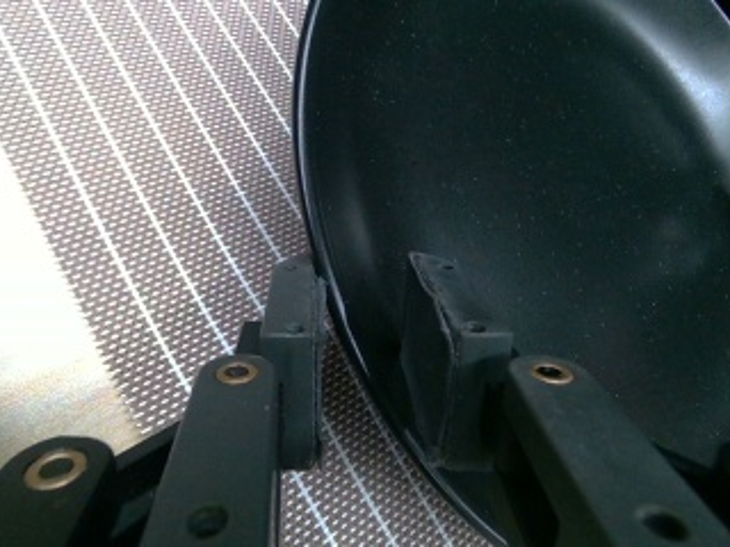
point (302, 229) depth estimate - 0.142 meters.
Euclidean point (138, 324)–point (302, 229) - 0.053 meters.
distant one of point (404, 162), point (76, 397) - Point (404, 162).
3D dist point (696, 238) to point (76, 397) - 0.205 meters.
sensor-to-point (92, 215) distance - 0.117 meters.
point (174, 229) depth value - 0.125 meters.
